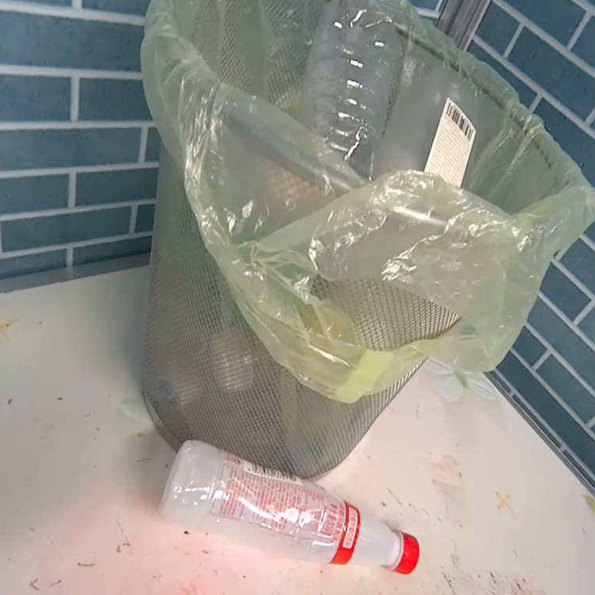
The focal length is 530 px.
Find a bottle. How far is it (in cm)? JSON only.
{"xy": [228, 497], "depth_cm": 37.0}
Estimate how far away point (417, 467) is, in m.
0.529
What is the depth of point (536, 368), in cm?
69.1
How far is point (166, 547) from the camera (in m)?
0.391
